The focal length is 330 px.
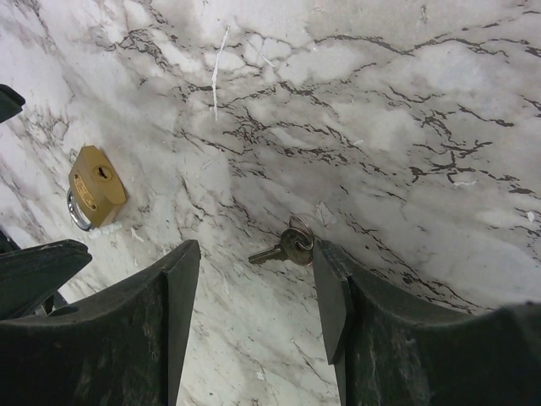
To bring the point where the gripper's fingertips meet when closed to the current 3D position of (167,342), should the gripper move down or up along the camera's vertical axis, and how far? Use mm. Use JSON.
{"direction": "down", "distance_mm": 23}

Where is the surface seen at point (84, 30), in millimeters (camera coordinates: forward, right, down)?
(208, -119, -110)

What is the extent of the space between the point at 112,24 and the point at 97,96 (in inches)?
1.96

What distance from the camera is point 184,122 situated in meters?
0.181

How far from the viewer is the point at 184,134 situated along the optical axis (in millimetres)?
183

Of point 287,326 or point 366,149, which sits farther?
point 287,326

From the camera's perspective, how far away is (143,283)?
0.306 feet

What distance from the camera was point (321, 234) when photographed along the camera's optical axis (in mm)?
151

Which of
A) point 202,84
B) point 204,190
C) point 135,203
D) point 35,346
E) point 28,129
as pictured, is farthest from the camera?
point 28,129

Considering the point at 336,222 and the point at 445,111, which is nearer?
the point at 445,111

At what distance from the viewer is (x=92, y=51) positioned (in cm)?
21.0

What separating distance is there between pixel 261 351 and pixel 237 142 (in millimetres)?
124

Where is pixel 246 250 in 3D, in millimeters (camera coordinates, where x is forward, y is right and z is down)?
(182, -14, 25)

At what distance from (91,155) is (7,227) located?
29.5 centimetres

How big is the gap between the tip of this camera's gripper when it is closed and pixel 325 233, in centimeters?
3.1

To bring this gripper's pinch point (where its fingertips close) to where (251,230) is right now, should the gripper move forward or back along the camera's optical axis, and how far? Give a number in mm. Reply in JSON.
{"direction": "forward", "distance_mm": 26}

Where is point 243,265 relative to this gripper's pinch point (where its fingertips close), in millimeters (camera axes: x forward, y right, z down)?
(38, -9, 16)

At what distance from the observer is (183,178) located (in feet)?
0.637

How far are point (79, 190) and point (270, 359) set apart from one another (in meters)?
0.175

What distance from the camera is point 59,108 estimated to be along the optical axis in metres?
0.255

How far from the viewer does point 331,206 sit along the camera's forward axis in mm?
144

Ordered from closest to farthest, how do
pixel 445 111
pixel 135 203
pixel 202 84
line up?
pixel 445 111
pixel 202 84
pixel 135 203

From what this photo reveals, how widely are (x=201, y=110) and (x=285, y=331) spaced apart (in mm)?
126

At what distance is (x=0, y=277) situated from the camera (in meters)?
0.106

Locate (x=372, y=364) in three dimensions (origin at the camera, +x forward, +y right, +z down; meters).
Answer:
(0.070, 0.021, 0.034)

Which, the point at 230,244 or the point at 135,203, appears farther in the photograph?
the point at 135,203

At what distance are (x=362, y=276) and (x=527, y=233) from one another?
0.057 m
